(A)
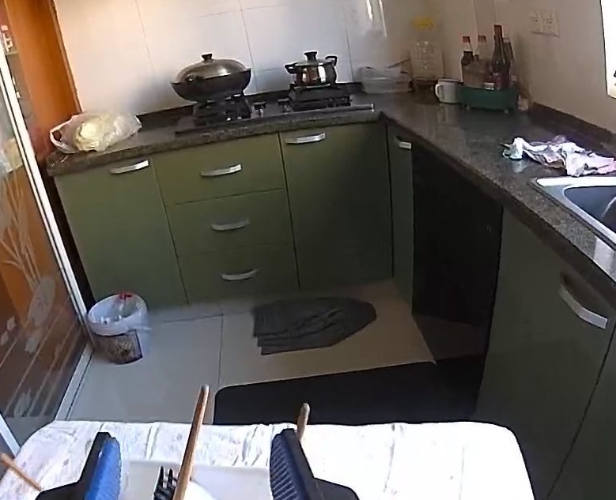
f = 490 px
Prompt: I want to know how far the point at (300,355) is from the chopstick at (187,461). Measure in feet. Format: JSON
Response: {"result_ft": 5.1}

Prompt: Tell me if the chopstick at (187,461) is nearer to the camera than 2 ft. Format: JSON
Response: {"result": true}

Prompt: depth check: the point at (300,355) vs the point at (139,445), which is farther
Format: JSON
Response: {"result": "point at (300,355)"}

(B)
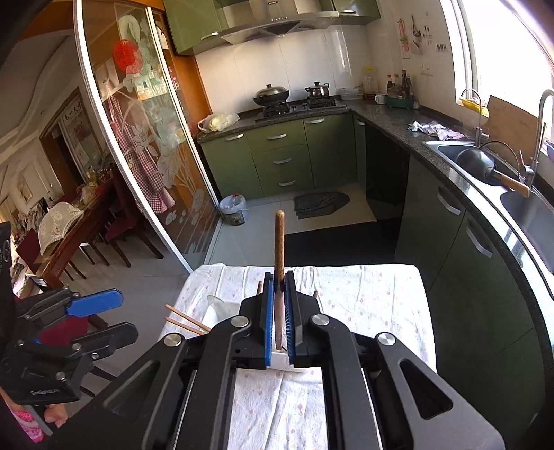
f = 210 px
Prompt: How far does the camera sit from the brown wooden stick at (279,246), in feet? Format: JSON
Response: {"result_ft": 0.4}

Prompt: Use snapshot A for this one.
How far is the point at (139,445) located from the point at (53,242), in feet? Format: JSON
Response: {"result_ft": 4.7}

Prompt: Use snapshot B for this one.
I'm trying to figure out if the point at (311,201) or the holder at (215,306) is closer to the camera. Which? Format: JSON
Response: {"result": "holder at (215,306)"}

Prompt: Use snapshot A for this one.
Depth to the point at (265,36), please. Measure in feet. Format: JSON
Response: {"result_ft": 6.8}

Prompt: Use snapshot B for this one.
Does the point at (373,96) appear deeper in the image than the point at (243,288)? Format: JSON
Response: {"result": true}

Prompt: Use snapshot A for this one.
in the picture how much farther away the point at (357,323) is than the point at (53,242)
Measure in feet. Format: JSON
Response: {"result_ft": 0.8}

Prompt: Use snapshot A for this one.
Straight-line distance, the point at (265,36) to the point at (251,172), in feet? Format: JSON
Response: {"result_ft": 2.5}

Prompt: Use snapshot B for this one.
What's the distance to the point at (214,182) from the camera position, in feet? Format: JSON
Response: {"result_ft": 6.2}

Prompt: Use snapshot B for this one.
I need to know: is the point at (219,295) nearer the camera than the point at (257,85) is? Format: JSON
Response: {"result": true}

